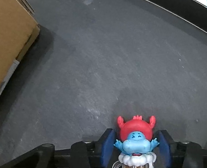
[request] For this image, determine the depth of pixel <165, 53>.
[reply] 6.8 in
[request] I'd like to know which is nearer the camera: pixel <189, 46> or the toy near <137, 149>.
[reply] the toy near <137, 149>
[request] What's the range from the camera to pixel <9, 108>?
[reply] 7.3 in
[request] Find the distance between pixel <37, 92> and the camera.
[reply] 7.2 in
